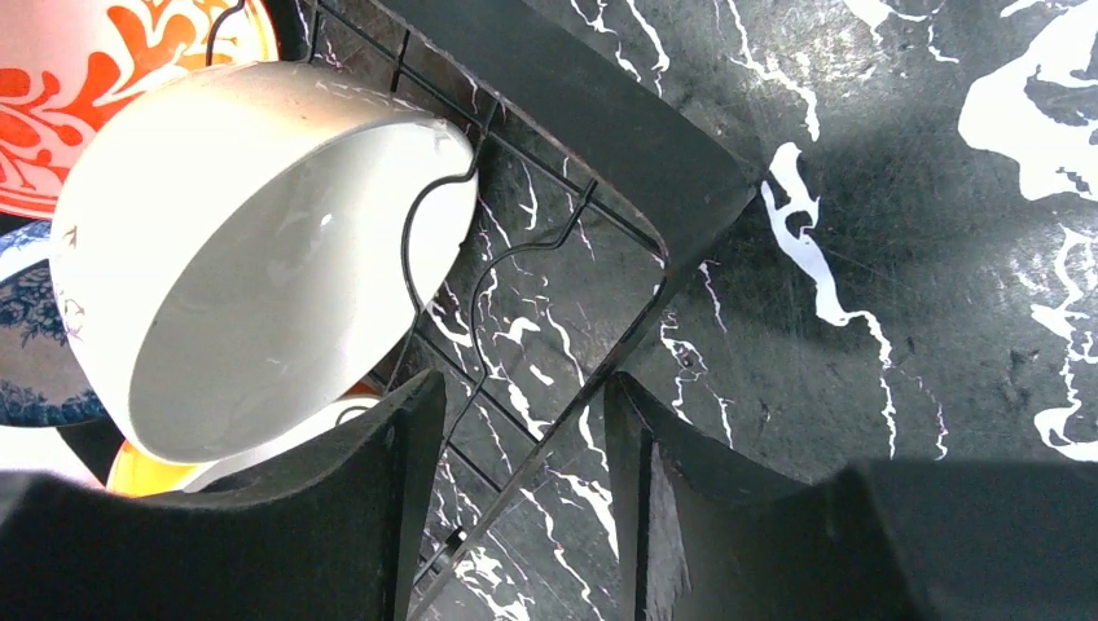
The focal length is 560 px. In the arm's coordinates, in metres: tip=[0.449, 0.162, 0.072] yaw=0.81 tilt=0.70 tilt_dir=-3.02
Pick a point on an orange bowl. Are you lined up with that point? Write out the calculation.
Orange bowl: at (89, 51)
Going straight down, the gripper lands at: (615, 306)
Offset right in the image: about -0.200 m
Offset up in the image: about 0.079 m
Image right, in the arm's axes = (cos(yaw), sin(yaw)) = (cos(0.81), sin(0.81)) = (0.689, 0.724)
Image up, in the arm's axes = (-sin(yaw), cos(yaw)) = (-0.724, 0.689)
Move = offset right * image right + offset up * image up = -0.200 * (0.689, 0.724) + 0.079 * (-0.724, 0.689) = (-0.195, -0.090) m
Goal = tip + move = (0.449, 0.162) + (-0.195, -0.090) = (0.254, 0.072) m
Distance to move = sqrt((-0.195)^2 + (-0.090)^2) = 0.215 m
Lined up (within 0.02 m)? 0.215 >= 0.02, so no
